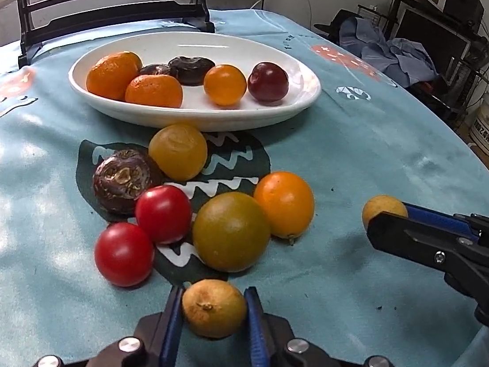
- The dark wrinkled fruit seen at [127, 172] is how far from the camera, in centimeters? Round it. Write numbers in words.
- fifteen centimetres
- With the gripper opened to 5 centimetres, will the yellow-brown round fruit seen at [213, 306] fit between the fingers? Write 1 for yes and 0 for no.
- 1
- Distance from camera: which is greater, the yellow-brown round fruit seen at [213, 306] or the white plate?
- the white plate
